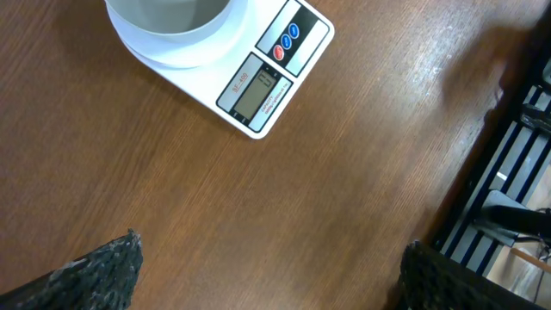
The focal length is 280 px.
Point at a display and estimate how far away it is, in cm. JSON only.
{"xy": [250, 102], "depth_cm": 29.5}
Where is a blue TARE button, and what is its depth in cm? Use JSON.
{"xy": [294, 28], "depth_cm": 29.8}
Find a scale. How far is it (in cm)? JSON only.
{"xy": [242, 70], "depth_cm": 29.2}
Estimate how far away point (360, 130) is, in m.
0.318
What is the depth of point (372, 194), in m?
0.317
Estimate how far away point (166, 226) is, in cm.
30.5
